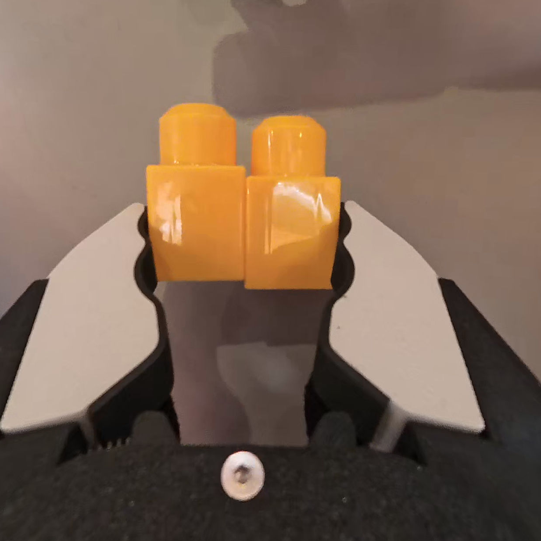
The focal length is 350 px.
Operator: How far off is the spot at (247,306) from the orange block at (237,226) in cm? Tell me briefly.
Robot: approx 6.5 cm
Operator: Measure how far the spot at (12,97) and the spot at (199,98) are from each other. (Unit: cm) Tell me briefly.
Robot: 11.1 cm or so.
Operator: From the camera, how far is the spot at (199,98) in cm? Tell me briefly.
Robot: Roughly 18.1 cm.
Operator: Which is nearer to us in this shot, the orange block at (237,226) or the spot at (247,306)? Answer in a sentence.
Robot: Pretty sure it's the orange block at (237,226).
